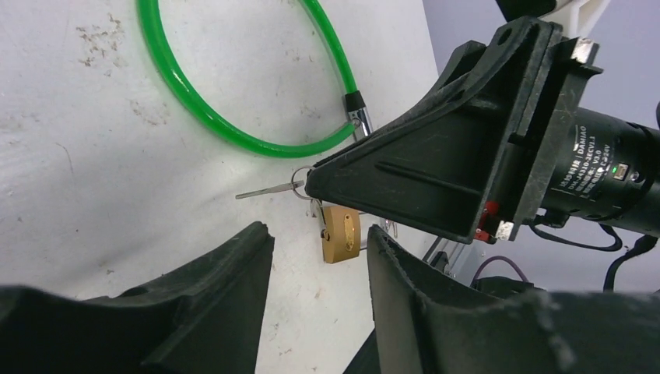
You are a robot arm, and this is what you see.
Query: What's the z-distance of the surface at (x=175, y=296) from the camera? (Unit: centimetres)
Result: 6.9 centimetres
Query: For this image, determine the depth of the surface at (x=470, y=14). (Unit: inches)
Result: 22.6 inches
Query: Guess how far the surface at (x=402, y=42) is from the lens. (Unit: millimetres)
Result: 494 millimetres
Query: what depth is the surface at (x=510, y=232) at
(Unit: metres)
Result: 0.151 metres
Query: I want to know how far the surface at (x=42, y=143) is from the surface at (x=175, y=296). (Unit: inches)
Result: 6.7 inches
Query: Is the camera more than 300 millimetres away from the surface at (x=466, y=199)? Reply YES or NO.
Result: NO
